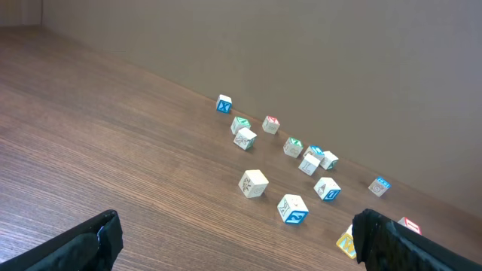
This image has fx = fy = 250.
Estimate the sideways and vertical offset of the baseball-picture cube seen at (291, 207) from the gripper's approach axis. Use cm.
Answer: 7.3 cm to the right, 17.5 cm down
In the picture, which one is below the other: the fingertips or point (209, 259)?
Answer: Point (209, 259)
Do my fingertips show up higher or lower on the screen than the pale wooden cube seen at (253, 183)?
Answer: Lower
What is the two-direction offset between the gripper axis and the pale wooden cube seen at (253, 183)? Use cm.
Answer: 1.8 cm to the right, 14.9 cm down
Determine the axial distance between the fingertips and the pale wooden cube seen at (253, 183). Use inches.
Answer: Approx. 8.8 in
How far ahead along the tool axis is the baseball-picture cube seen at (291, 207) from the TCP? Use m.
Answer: Approx. 0.200 m
